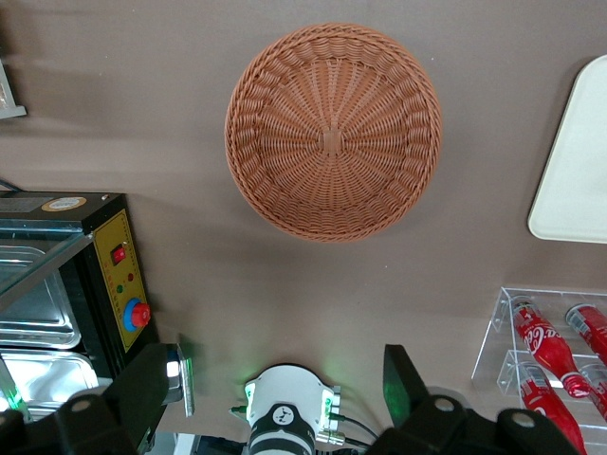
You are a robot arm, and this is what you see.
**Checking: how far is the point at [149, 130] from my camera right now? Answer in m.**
~0.566 m

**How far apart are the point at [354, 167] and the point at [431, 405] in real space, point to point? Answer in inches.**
~18.6 in

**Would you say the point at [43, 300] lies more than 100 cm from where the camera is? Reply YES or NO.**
NO

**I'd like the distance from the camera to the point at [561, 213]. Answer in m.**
~0.570 m

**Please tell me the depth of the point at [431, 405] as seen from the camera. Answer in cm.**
~10.4 cm

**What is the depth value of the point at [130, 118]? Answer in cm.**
~56.0 cm

